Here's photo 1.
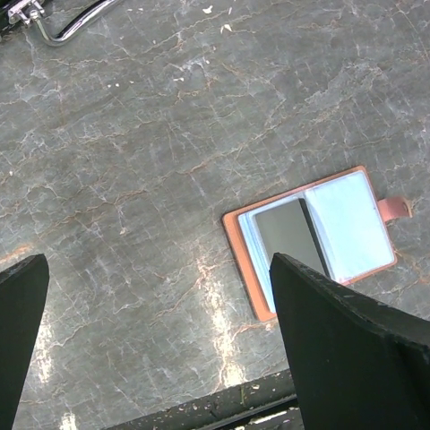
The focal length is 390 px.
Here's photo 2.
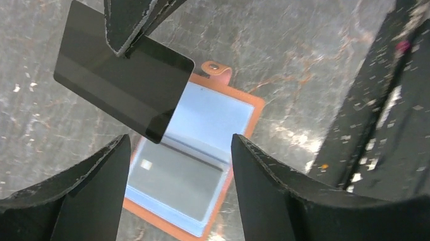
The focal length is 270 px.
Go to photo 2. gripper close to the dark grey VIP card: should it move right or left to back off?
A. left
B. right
B
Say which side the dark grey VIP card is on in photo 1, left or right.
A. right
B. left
A
